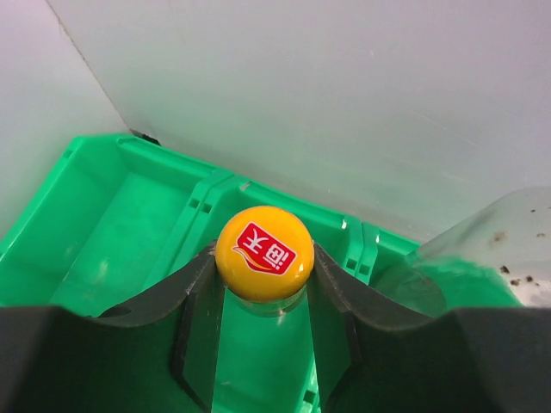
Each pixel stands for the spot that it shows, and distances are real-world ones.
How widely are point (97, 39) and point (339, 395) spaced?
0.899 feet

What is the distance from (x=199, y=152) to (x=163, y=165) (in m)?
0.049

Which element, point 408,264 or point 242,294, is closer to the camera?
point 242,294

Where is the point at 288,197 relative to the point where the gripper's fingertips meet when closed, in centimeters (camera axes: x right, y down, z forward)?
(1.9, -2.9, 14.7)

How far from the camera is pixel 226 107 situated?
0.853ft

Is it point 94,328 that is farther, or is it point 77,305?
point 77,305

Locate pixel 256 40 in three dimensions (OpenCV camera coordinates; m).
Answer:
(-0.007, -0.097, 0.193)

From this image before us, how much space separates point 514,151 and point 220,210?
0.196m

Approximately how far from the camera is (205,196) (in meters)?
0.251

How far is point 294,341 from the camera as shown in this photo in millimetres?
286

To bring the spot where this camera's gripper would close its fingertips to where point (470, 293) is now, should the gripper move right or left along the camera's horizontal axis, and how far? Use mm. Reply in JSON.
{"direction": "right", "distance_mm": 89}

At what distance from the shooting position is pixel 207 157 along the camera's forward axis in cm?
34.5

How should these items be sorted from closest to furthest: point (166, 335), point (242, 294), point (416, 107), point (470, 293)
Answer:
point (166, 335)
point (242, 294)
point (470, 293)
point (416, 107)

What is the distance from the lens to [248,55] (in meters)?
0.206

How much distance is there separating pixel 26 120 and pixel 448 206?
0.327 m

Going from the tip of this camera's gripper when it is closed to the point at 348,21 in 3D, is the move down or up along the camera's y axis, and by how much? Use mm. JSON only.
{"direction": "up", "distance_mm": 110}

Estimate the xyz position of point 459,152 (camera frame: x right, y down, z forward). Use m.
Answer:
(0.120, -0.036, 0.211)

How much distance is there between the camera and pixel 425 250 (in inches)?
8.14

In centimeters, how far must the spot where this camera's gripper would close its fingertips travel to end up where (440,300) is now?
10.0

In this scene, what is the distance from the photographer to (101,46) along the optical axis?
0.820 feet

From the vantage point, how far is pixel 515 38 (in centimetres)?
14.2

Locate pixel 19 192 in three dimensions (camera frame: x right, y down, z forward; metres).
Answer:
(-0.194, -0.014, 0.260)

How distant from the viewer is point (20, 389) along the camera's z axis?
3.3cm

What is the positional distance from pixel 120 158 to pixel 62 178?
67 millimetres

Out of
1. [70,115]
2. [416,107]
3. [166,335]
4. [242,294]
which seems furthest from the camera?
[70,115]

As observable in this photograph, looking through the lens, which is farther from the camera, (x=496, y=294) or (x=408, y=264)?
(x=408, y=264)

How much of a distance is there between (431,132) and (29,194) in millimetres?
302
